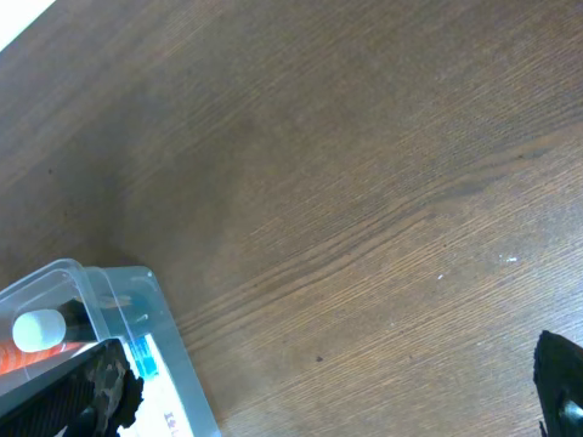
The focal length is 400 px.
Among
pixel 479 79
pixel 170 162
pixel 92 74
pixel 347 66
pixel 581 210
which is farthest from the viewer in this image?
pixel 92 74

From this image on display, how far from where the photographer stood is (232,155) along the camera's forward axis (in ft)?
1.254

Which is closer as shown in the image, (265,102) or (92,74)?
(265,102)

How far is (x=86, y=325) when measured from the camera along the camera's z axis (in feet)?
1.127

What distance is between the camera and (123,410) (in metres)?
0.091

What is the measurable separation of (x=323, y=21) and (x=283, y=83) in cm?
6.6

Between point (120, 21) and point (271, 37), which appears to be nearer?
point (271, 37)

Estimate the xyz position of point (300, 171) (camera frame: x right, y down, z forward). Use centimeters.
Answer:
(0.9, -4.2, 35.9)

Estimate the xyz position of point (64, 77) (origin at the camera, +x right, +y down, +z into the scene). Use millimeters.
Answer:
(-252, -158, 453)

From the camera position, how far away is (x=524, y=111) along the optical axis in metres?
0.299

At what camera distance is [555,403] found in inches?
3.04

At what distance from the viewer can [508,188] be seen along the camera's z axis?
30.2cm

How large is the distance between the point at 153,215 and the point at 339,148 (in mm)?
202

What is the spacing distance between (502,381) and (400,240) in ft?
0.448

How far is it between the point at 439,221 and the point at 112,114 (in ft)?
1.150

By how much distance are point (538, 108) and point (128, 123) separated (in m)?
0.387

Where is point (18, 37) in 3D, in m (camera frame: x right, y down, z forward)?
(-0.318, -0.212, 0.477)

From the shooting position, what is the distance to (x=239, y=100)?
381mm

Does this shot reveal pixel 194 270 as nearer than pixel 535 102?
No

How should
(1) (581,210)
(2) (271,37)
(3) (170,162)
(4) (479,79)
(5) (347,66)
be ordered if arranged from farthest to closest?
(3) (170,162) → (2) (271,37) → (5) (347,66) → (4) (479,79) → (1) (581,210)

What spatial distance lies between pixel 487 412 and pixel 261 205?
0.844 feet

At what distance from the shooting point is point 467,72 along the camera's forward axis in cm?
31.3

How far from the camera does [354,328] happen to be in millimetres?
340
